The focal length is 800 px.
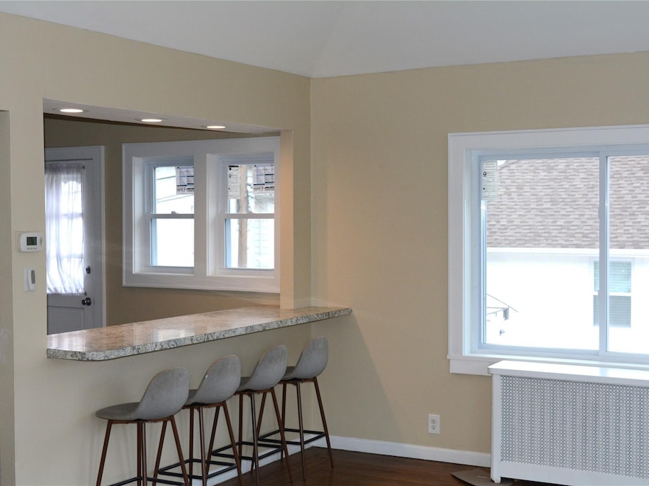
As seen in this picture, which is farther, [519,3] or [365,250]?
[365,250]

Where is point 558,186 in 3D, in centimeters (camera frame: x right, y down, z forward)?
(147, -35, 501)

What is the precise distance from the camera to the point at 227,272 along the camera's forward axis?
6010 millimetres

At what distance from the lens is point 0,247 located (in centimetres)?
371

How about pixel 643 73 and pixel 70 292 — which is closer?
pixel 643 73

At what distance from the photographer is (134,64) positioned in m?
4.22

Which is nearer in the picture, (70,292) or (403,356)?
(403,356)

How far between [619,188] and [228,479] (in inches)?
117

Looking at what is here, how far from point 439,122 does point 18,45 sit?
265 cm

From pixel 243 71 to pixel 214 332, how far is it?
172cm

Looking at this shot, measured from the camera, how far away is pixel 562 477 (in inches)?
180

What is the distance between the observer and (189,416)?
4.52 metres

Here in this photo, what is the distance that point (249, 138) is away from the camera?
19.0 ft

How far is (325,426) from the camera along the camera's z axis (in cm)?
514

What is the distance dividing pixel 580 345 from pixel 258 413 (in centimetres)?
210

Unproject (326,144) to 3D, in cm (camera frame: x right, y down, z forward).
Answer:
(2, -69, 559)

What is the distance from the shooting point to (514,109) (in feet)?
16.3

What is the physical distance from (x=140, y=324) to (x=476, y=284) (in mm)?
2160

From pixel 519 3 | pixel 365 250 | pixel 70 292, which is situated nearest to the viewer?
pixel 519 3

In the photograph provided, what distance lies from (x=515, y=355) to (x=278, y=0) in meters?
2.64

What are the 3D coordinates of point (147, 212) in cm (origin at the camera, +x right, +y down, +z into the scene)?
(-140, -24, 635)

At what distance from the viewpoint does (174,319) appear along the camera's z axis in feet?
15.9

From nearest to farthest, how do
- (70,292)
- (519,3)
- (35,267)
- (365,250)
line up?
1. (35,267)
2. (519,3)
3. (365,250)
4. (70,292)
